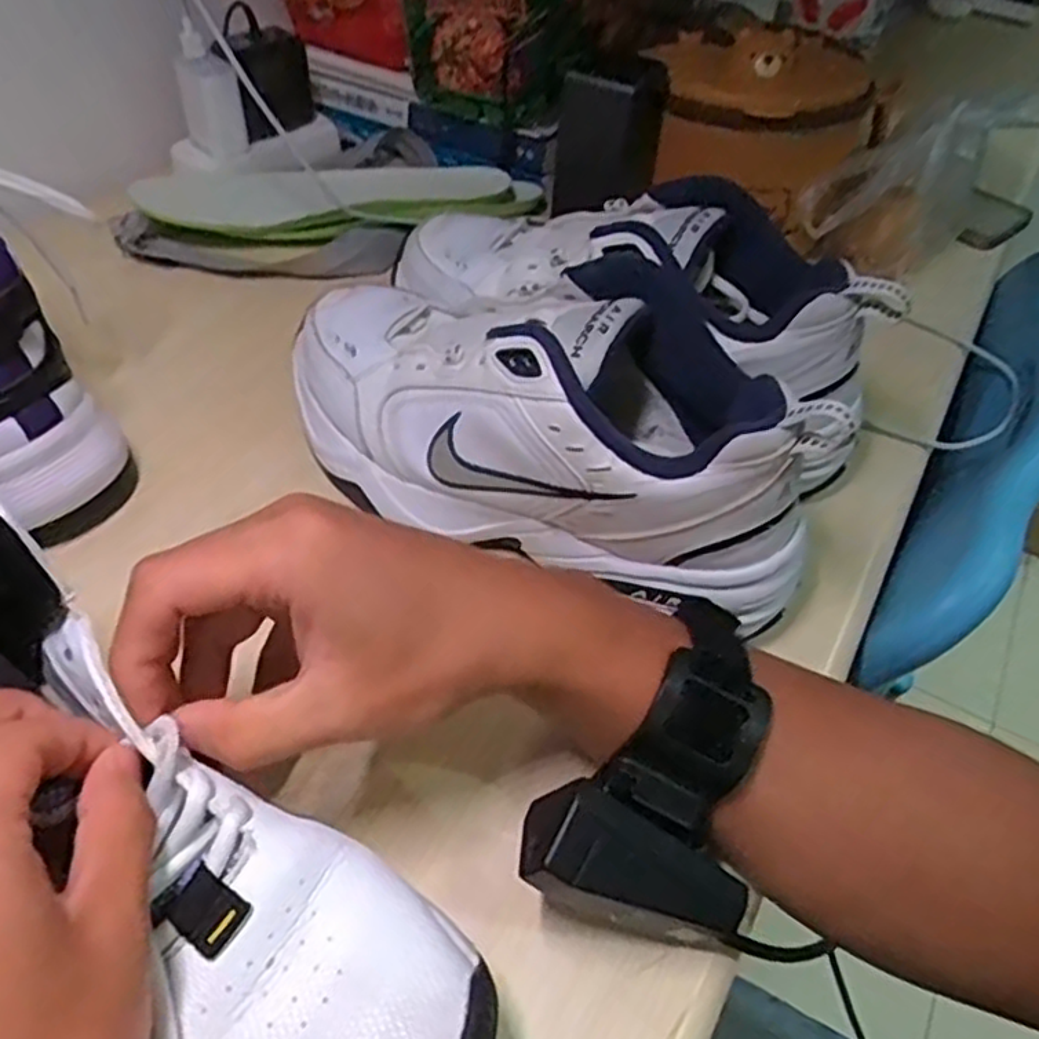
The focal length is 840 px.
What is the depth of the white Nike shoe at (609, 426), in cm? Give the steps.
Edge pixels: (324, 295), (841, 463)
Actual span across the view ≈ 25.0 cm
Span in pixels = √((841 - 324)² + (463 - 295)²) = 544 px
Depth = focal length · actual span / span in pixels = 840 · 25.0 / 544 = 38.6 cm
